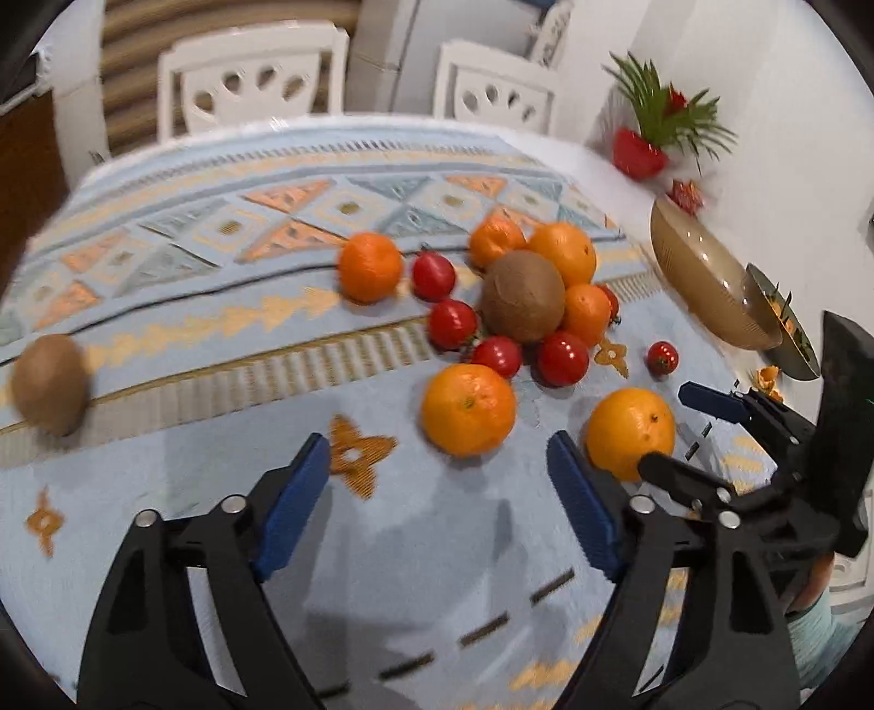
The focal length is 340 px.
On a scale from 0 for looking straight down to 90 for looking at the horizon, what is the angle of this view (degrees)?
36
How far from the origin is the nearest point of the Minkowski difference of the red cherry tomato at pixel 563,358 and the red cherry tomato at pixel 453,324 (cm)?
4
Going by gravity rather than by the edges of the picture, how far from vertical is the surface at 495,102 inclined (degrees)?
17
